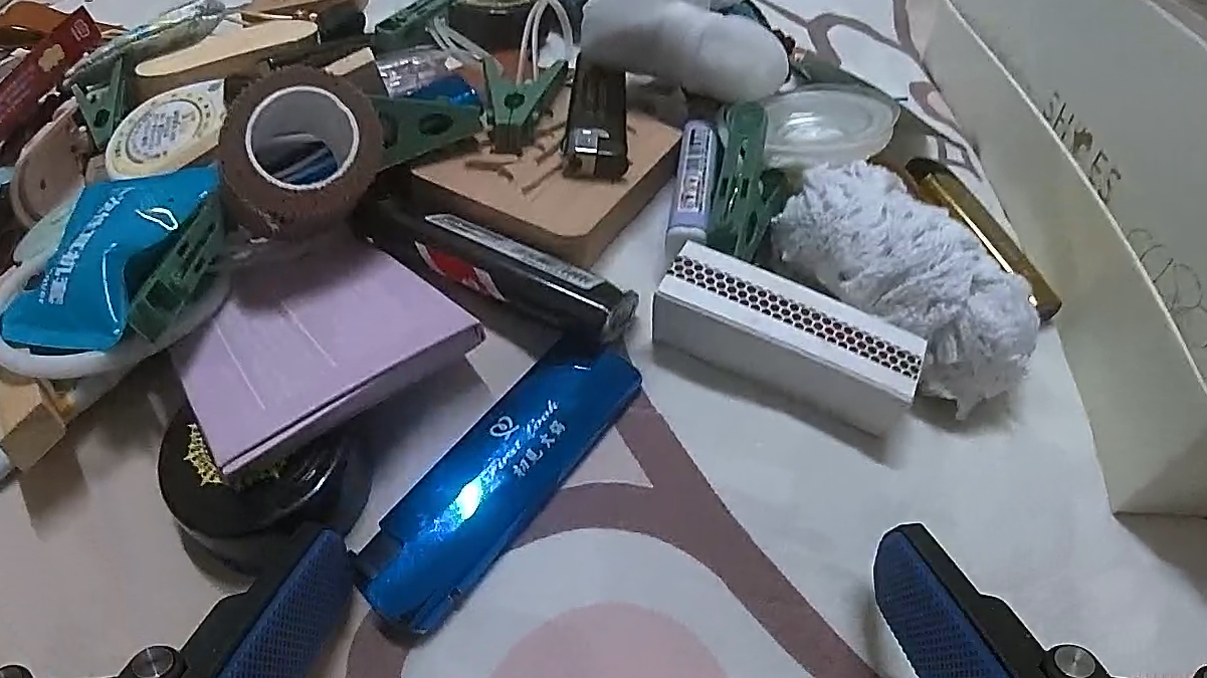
Prompt: In this photo, which way should my eyes move to go from the brown tape roll to the black tube, right or left?
Response: Right.

Prompt: If you stood in front of the camera facing into its lens, which hand would be on the side of the brown tape roll: left or right?
Response: Right.

